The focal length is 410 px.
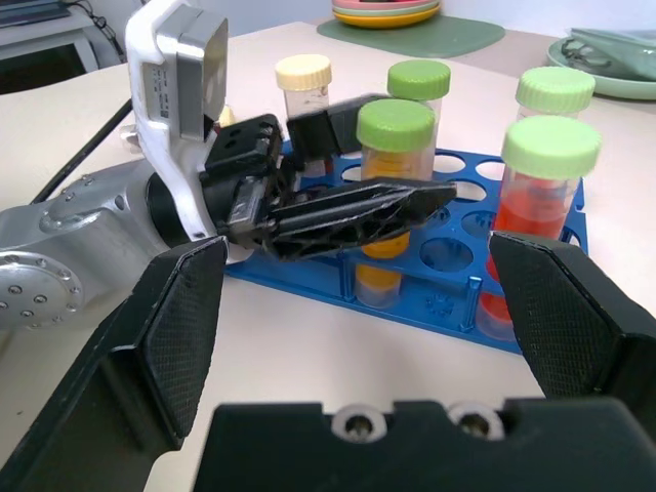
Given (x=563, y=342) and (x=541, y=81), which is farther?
(x=541, y=81)

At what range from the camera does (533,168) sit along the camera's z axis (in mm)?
152

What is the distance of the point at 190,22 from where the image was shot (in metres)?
0.14

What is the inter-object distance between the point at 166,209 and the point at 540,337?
0.16 meters

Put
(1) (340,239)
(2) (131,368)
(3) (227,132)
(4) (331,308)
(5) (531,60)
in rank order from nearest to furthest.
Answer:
(2) (131,368) < (1) (340,239) < (3) (227,132) < (4) (331,308) < (5) (531,60)

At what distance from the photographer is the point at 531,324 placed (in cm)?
8.5

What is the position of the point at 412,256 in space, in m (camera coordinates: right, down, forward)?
(0.045, 0.006, 0.209)

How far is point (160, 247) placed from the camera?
0.19m

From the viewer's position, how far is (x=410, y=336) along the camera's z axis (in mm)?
224

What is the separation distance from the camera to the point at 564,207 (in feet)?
0.53

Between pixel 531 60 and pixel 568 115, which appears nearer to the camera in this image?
pixel 568 115

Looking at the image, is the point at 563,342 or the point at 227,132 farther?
the point at 227,132

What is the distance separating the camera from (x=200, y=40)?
136 mm

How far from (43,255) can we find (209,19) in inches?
5.05

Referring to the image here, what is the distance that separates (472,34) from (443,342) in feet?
1.94

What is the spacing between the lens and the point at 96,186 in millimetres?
192

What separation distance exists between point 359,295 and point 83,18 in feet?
4.62

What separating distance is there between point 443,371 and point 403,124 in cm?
12.4

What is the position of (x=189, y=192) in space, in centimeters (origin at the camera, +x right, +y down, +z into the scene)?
(-5.6, -2.1, 16.6)

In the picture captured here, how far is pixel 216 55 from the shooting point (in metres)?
0.15

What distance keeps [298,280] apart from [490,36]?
0.57m

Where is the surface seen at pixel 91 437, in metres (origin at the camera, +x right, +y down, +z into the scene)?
(-0.033, 0.027, 0.057)

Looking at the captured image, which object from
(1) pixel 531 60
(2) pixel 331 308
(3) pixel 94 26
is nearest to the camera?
(2) pixel 331 308
